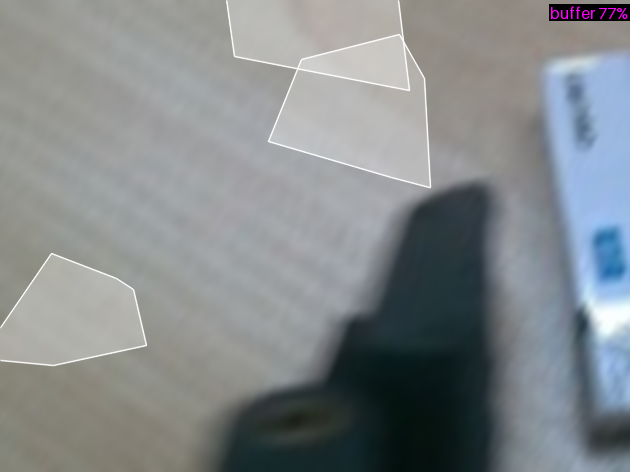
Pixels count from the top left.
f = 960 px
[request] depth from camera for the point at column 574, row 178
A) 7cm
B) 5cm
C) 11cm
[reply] C
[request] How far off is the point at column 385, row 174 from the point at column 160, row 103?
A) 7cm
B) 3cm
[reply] B
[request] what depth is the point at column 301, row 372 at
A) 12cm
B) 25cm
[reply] A
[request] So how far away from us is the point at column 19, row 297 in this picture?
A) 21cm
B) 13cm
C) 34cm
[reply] B
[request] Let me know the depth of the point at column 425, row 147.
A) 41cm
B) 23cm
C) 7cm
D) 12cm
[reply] D
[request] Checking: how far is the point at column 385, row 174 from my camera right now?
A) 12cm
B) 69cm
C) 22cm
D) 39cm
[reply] A
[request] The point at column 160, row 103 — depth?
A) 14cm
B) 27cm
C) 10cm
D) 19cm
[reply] A
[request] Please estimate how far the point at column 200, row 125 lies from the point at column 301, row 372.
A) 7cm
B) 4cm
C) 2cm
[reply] B
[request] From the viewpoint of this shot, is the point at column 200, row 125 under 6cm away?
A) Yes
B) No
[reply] B
